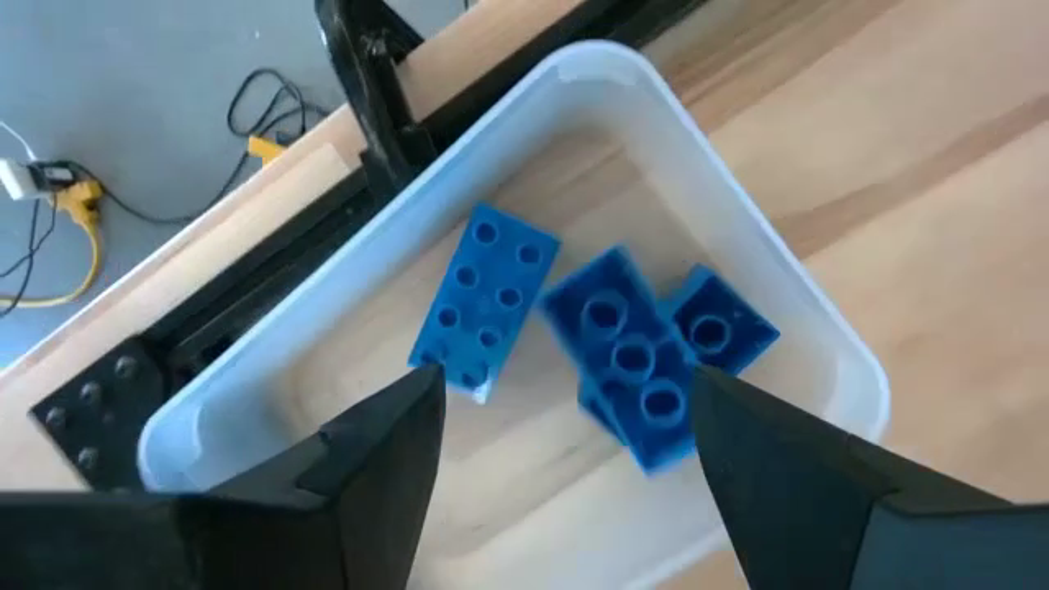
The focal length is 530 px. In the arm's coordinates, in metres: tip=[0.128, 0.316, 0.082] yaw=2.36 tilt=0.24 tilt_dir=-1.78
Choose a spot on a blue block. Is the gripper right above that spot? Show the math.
Blue block: pixel (500, 263)
Going straight down, the gripper lands at: (585, 331)
Offset right in the image ≈ -0.029 m
Offset up in the image ≈ 0.021 m
Image right, in the arm's axes = (cos(yaw), sin(yaw)) = (cos(2.36), sin(2.36)) = (-0.710, 0.704)
Image up, in the arm's axes = (-sin(yaw), cos(yaw)) = (-0.704, -0.710)
Move = offset right × image right + offset up × image up = -0.029 × (-0.710, 0.704) + 0.021 × (-0.704, -0.710) = (0.006, -0.035) m
Target = tip + move = (0.128, 0.316) + (0.006, -0.035) = (0.134, 0.281) m
Length of the move = √(0.006² + (-0.035)²) = 0.036 m
Lined up (within 0.02 m)? 0.036 ≥ 0.02, so no
